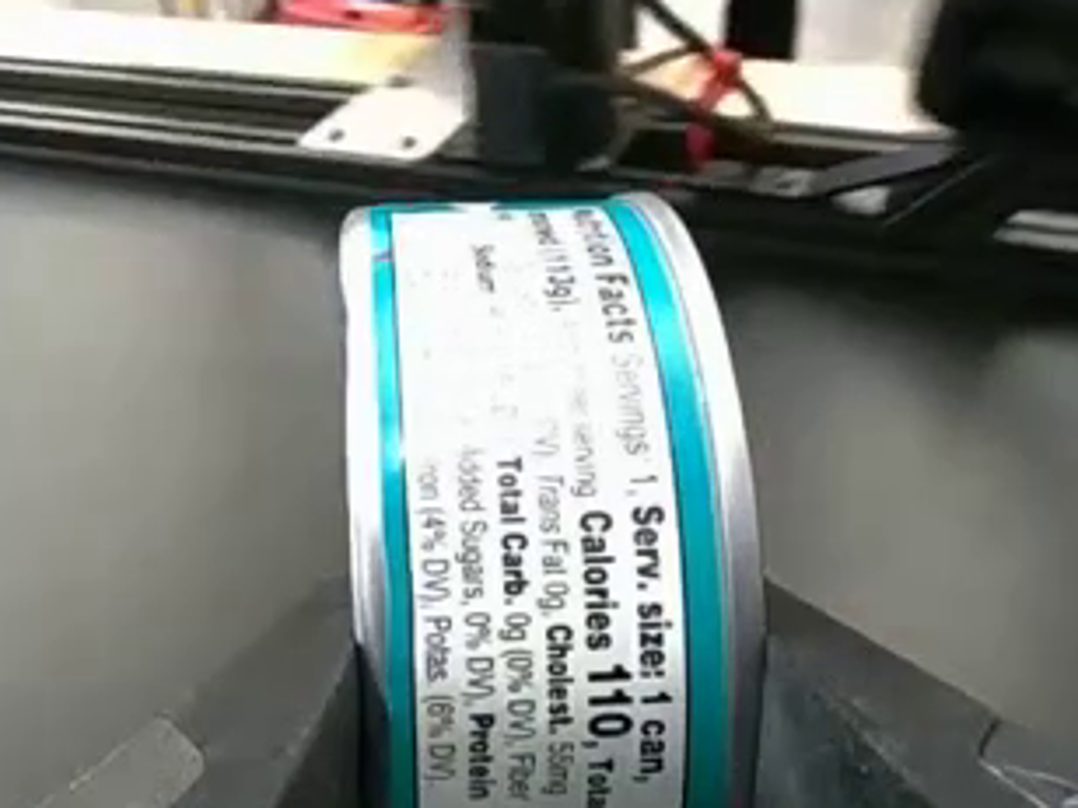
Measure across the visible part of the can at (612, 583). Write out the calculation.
True span ~ 3.2 cm
Endpoints: (356, 596), (751, 577)
Span in pixels = sqrt((751 - 356)**2 + (596 - 577)**2) = 395 px
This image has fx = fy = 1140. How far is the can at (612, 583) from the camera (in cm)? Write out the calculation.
Distance from the camera = focal length * true span / span in pixels = 1140 * 3.2 / 395 = 9.2 cm
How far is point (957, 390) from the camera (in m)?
0.311
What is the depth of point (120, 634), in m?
0.267
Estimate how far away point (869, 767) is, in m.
0.071
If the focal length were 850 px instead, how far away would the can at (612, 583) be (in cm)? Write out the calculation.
Distance from the camera = focal length * true span / span in pixels = 850 * 3.2 / 395 = 6.9 cm
